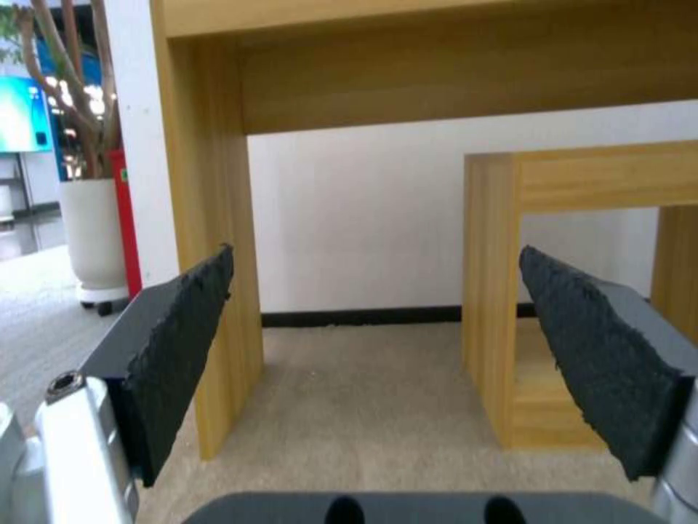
Prompt: Pick the farther one: the spot at (x=307, y=372) or the spot at (x=494, y=247). Format: JSON
Response: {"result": "spot at (x=307, y=372)"}

Prompt: What's the length of the vector from the spot at (x=277, y=217) to the spot at (x=307, y=372) in centimetres? Format: JSON
Response: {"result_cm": 46.9}

Prompt: Give me the range from the camera to the spot at (x=552, y=137). In centimetres, please. Format: JSON
Response: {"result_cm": 118.0}

Prompt: Checking: how far is the spot at (x=670, y=280) from my camera right now in centimetres? Format: JSON
Response: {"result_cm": 94.4}

